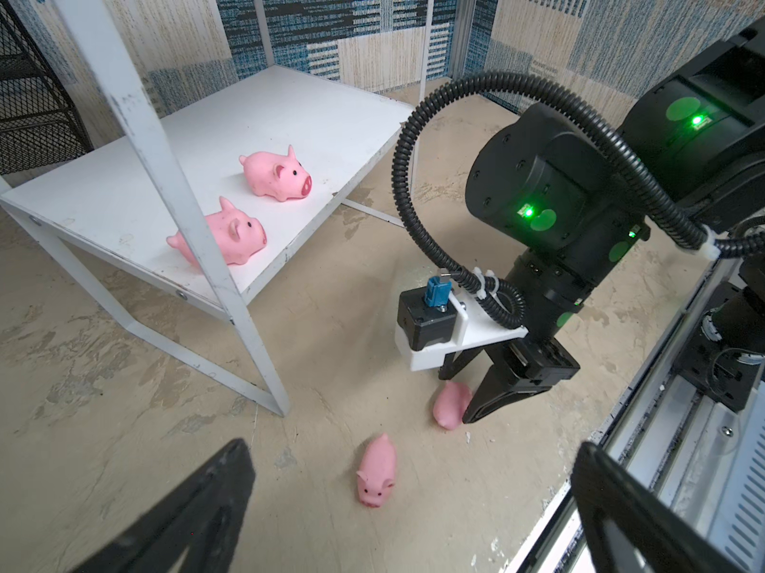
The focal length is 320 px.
In the eye-in-hand camera, the up/down gap between the gripper's aim and the pink plastic pig at column 279, row 177 is 44 millimeters up.
Measured at the fingertips, my distance to the figurine at column 454, row 398 is 231 millimeters.
To bring the tool in line with the pink plastic pig at column 279, row 177, nudge it left.
The pink plastic pig at column 279, row 177 lies ahead of the gripper tips, along the gripper axis, by 174 millimeters.
